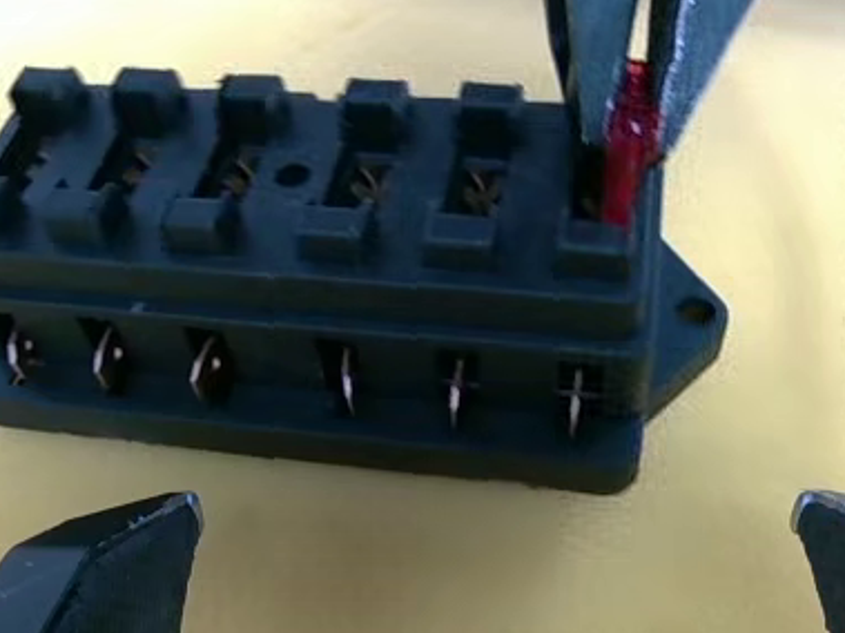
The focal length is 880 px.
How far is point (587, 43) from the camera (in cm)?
9.3
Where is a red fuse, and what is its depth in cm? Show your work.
Pixel: (623, 143)
Edge pixels: (627, 226), (637, 61)
Size in pixels = √((637 - 627)² + (226 - 61)²) = 165 px
True size ≈ 1.9 cm
Distance = focal length · true size / size in pixels = 880 · 1.9 / 165 = 10.1 cm
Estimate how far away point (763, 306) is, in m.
0.150
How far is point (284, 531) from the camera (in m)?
0.127
